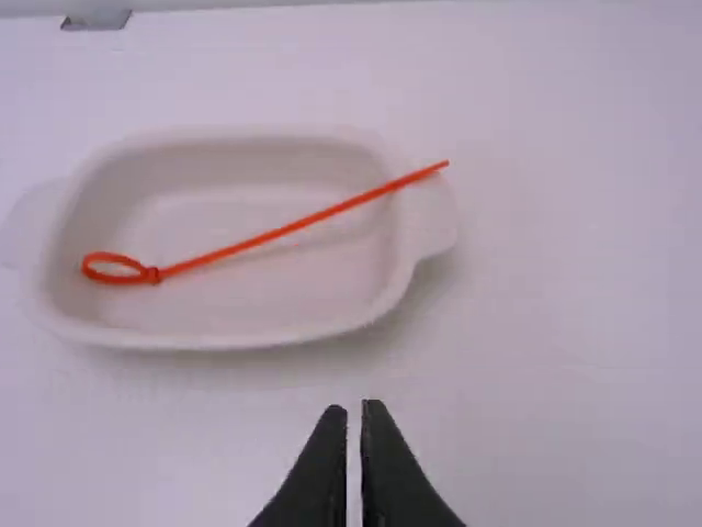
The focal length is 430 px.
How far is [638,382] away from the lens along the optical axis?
21.2 cm

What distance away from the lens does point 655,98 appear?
34.2 centimetres

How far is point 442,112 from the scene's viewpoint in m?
0.34

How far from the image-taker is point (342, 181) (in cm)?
27.8

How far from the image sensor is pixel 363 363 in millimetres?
221

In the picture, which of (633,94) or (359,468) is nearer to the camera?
(359,468)

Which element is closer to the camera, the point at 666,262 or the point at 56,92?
the point at 666,262

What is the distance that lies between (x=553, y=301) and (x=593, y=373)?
43mm

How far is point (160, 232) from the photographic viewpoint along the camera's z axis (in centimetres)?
27.0

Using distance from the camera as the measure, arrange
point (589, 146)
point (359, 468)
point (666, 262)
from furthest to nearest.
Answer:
point (589, 146) → point (666, 262) → point (359, 468)

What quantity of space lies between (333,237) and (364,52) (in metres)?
0.22

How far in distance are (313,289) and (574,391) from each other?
5.68 inches

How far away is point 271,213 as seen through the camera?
0.28m

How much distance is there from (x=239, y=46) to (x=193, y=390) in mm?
325

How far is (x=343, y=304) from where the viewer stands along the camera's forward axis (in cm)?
23.7

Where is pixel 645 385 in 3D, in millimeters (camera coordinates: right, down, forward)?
(145, 58, 211)

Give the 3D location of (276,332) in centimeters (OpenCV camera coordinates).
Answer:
(-3.4, 2.9, 19.4)
